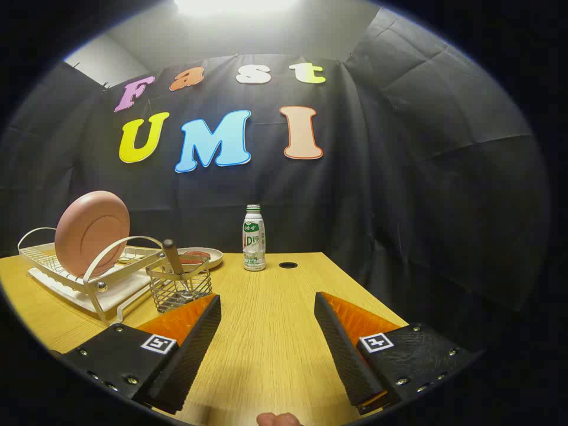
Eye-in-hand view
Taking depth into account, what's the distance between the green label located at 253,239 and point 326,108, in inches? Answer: 29.0 inches
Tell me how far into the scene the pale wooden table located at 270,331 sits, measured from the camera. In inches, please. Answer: 8.2 inches
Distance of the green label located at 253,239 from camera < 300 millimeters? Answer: No
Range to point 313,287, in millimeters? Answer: 373 millimeters
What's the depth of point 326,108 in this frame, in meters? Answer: 0.754 meters
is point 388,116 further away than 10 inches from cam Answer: Yes
